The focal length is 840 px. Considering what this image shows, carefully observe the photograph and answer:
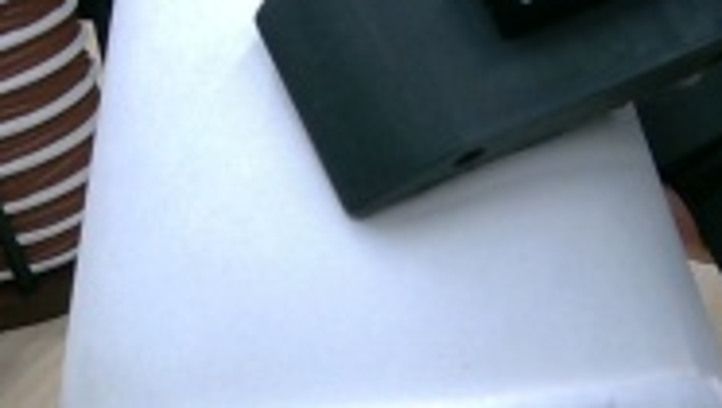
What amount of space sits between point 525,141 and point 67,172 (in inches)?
10.04

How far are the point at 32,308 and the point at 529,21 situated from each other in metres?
0.275

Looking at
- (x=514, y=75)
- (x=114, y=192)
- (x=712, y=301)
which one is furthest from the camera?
(x=712, y=301)

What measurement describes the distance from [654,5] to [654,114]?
0.191ft

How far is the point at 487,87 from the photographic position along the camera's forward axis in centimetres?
6.5

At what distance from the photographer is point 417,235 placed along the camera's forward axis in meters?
0.080

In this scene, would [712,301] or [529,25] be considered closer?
[529,25]

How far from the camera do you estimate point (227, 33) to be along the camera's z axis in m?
0.081

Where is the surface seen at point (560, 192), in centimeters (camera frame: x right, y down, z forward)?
(1.7, -0.1, 7.3)

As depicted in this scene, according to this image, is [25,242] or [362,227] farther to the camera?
[25,242]

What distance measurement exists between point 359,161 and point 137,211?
0.095 feet

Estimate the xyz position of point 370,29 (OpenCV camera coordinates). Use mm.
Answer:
(1, -13, 65)

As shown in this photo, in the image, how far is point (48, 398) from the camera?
0.883ft

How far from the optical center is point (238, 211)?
0.233 ft

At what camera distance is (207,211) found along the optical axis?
0.072 m

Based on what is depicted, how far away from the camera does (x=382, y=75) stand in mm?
65

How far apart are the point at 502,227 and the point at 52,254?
0.844 ft

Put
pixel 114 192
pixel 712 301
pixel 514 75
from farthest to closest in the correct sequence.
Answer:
1. pixel 712 301
2. pixel 114 192
3. pixel 514 75

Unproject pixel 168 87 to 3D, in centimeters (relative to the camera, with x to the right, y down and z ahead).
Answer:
(-2.0, -1.2, 8.9)

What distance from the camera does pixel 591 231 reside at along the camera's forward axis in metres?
0.073

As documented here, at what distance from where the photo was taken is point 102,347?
0.283 feet
